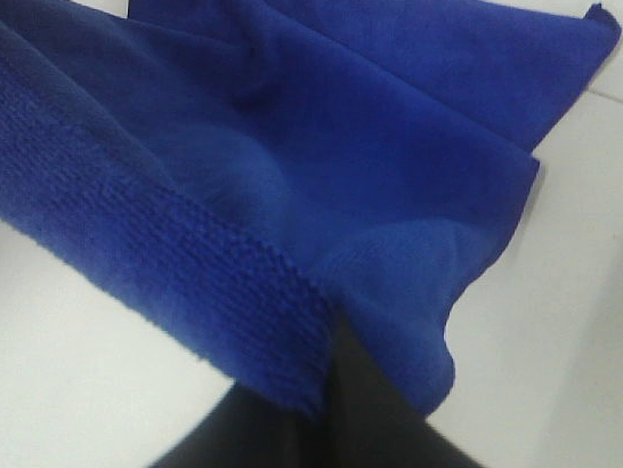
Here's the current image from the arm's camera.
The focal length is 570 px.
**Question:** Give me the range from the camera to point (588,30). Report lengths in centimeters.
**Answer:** Roughly 37.3 cm.

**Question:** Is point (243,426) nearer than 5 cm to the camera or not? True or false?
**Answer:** False.

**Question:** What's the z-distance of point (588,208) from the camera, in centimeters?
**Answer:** Roughly 36.3 cm.

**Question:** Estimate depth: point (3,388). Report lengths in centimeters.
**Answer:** Roughly 41.9 cm.

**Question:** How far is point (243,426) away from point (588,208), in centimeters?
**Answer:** Roughly 34.2 cm.

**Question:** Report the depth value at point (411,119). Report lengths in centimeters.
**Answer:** Roughly 37.9 cm.

